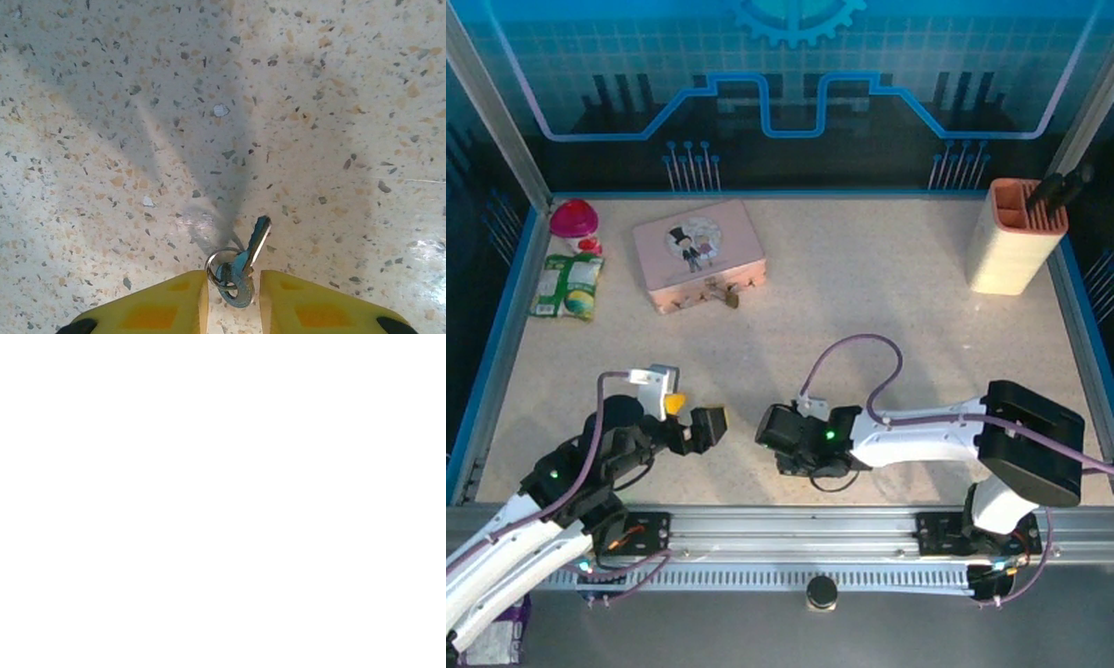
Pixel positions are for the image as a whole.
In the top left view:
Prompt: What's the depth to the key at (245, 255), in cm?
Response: Depth: 10.0cm.

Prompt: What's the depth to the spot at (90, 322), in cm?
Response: Depth: 6.3cm.

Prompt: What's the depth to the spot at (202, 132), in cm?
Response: Depth: 9.8cm.

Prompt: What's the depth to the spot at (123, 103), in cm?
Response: Depth: 10.5cm.

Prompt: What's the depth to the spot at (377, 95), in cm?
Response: Depth: 8.1cm.

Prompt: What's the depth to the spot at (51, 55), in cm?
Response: Depth: 11.0cm.

